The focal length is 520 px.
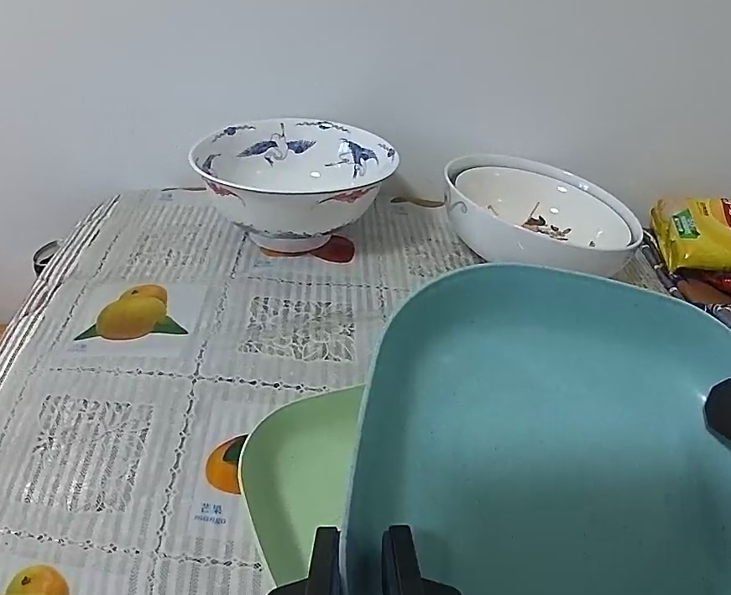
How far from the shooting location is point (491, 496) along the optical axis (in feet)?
0.450

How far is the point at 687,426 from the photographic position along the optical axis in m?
0.152

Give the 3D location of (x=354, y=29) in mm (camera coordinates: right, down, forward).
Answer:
(-10, -270, 466)

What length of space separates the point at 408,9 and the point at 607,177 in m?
0.295

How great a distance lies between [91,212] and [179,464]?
351 mm

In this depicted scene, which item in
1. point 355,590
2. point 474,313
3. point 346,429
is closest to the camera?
point 355,590

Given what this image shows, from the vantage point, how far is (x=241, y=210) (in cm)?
39.2

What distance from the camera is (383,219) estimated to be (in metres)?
0.520

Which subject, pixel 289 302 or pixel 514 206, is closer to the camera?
pixel 289 302

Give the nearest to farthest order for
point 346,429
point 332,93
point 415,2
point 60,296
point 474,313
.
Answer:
point 474,313, point 346,429, point 60,296, point 415,2, point 332,93

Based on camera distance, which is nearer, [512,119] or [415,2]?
[415,2]

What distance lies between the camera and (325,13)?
455 millimetres

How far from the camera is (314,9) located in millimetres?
452

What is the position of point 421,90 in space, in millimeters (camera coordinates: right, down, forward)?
(57, -217, 504)

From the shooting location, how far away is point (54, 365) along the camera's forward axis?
0.312 meters

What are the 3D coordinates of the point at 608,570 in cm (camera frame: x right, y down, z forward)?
(7.5, 7.9, 12.8)

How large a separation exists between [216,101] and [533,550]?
19.81 inches

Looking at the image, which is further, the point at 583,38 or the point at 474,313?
the point at 583,38

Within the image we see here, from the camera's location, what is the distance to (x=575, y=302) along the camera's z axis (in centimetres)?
16.2

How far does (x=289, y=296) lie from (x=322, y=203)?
2.97 inches

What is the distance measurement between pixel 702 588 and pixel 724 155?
60.9 cm

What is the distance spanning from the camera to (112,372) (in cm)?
31.3

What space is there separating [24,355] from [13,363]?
0.44 inches
